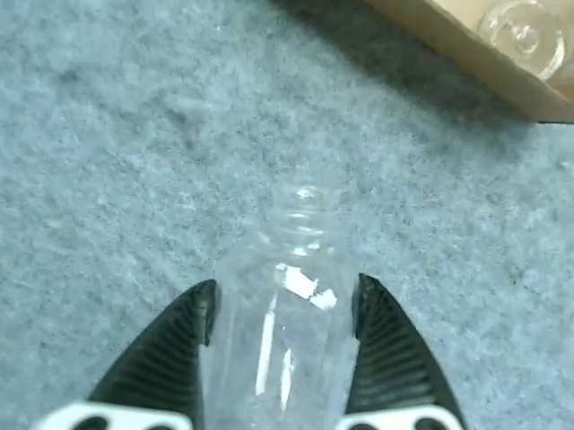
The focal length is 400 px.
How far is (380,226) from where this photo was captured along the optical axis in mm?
185

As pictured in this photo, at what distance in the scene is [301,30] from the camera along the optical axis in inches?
6.64

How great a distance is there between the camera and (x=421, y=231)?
7.35 inches

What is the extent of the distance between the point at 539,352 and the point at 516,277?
0.042 metres

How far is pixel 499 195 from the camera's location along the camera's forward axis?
0.186 meters

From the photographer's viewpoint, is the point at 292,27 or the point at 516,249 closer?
the point at 292,27

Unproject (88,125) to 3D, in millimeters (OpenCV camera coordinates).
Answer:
(-88, -38, 171)

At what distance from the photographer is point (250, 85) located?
172 millimetres

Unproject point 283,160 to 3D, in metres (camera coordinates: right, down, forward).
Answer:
(-0.006, -0.024, 0.178)

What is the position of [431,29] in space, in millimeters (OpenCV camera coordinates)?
(51, -70, 153)

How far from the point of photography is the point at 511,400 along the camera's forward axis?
0.205 m

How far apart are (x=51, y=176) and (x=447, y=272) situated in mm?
182

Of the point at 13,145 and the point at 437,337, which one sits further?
the point at 437,337

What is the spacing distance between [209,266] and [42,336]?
83 mm

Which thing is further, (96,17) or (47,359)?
(47,359)

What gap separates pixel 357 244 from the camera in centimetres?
18.6

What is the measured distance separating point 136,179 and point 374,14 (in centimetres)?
12.3

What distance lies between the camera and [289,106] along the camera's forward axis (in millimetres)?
174

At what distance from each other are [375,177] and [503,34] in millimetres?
79

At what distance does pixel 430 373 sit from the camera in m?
0.086
